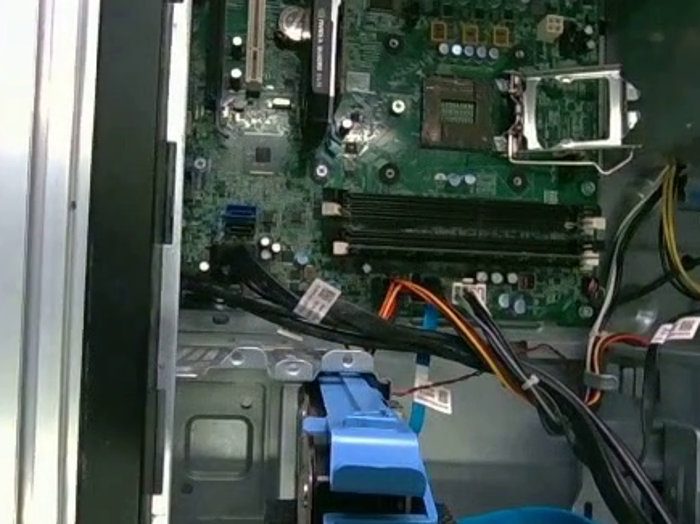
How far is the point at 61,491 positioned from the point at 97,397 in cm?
20.2

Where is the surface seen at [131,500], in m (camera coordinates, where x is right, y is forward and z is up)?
(-0.064, 0.181, -0.070)

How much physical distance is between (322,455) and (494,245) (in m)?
0.25

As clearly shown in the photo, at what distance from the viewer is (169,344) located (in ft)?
0.63

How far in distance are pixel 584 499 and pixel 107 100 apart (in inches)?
11.41

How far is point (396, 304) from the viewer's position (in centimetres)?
32.9

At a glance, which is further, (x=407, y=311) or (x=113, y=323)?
(x=407, y=311)

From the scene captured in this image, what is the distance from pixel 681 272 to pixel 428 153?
0.494 feet

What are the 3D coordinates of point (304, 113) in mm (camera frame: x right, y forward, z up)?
(-22, 311, 72)

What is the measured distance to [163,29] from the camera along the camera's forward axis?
7.58 inches

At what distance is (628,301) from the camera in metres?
0.39

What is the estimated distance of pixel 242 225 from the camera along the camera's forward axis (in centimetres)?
34.2

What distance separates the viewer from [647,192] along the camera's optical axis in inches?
15.44

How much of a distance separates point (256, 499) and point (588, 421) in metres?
0.18

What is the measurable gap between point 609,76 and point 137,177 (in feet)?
0.93

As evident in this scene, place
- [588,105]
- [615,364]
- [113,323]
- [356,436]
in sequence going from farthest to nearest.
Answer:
[588,105] > [615,364] > [113,323] > [356,436]

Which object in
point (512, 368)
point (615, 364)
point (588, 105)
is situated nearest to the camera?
point (512, 368)

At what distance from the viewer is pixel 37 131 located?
1.156 feet

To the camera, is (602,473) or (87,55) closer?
(602,473)

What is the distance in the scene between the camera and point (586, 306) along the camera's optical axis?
0.38 meters

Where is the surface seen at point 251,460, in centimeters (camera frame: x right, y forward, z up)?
(-5.5, 35.3, -11.2)

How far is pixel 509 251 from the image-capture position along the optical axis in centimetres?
36.2

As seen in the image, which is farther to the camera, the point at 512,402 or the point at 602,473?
the point at 512,402
